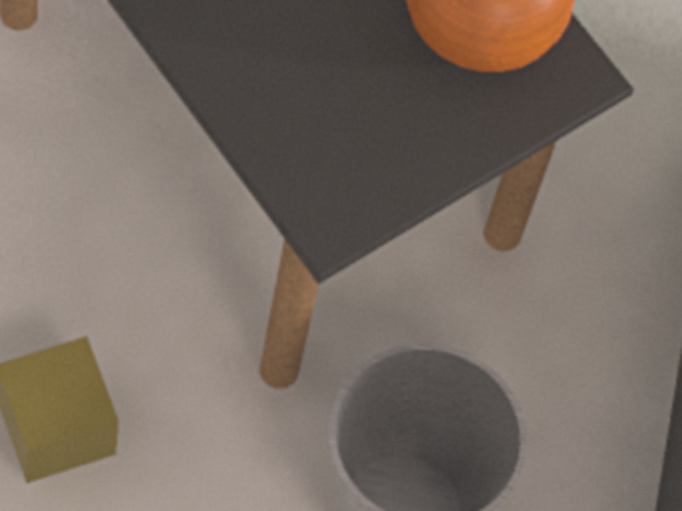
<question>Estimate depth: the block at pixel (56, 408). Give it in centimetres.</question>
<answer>135 centimeters</answer>
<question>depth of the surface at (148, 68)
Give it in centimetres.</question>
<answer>148 centimeters</answer>
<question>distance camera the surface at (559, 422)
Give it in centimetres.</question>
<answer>142 centimeters</answer>
